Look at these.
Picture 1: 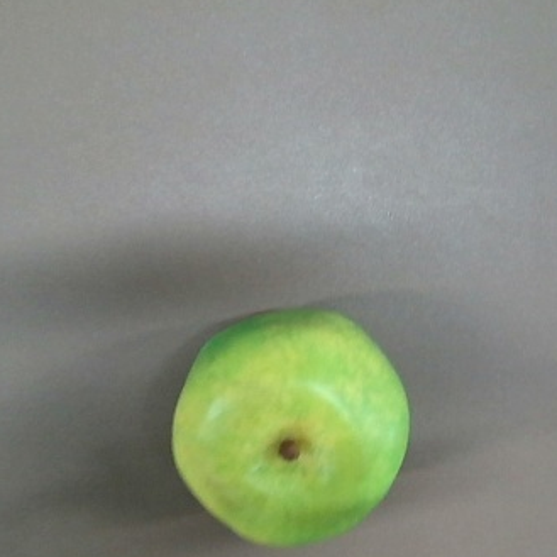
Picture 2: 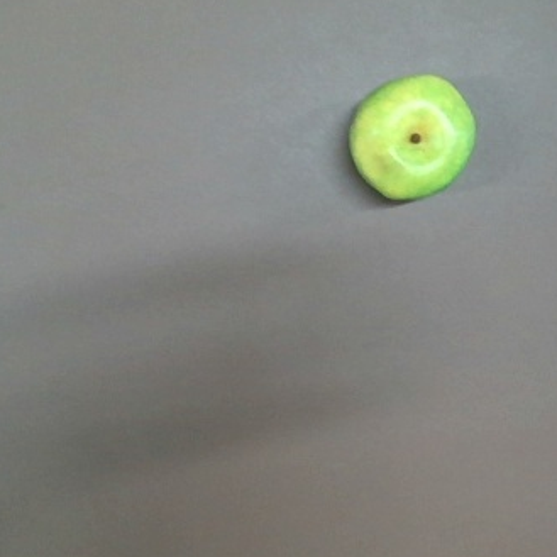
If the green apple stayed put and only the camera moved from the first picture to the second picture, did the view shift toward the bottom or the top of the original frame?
the bottom
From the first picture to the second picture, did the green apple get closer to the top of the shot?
yes
